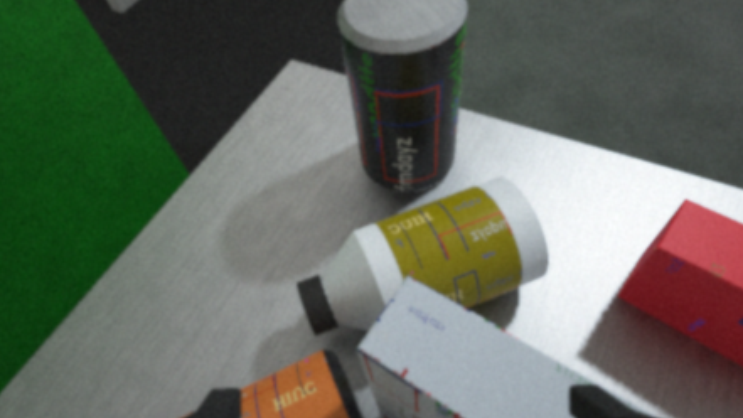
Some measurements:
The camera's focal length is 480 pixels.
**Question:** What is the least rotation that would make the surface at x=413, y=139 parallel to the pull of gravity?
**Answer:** 0 deg

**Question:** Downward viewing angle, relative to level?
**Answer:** 56 deg

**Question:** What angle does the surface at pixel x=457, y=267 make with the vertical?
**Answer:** 51 deg

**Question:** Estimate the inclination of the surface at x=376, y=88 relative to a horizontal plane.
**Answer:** 90 deg

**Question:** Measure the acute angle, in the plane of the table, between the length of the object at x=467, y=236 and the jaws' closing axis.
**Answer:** 19 deg

